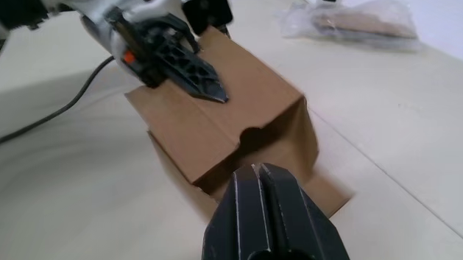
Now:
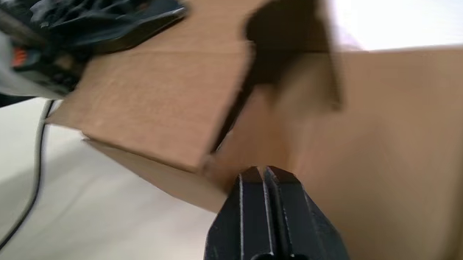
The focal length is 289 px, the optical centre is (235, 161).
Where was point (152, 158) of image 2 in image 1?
moved
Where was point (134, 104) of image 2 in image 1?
moved
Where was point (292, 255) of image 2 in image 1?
on the gripper
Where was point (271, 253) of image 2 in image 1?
on the gripper
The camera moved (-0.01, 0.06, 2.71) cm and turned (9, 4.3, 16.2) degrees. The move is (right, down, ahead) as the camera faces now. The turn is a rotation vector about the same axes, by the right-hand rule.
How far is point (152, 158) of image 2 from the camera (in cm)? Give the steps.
Same point in image 1: it moved, so can't triangulate
Depth ≈ 8.7 cm
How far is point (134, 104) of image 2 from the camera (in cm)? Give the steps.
Same point in image 1: it moved, so can't triangulate
Depth ≈ 10.1 cm
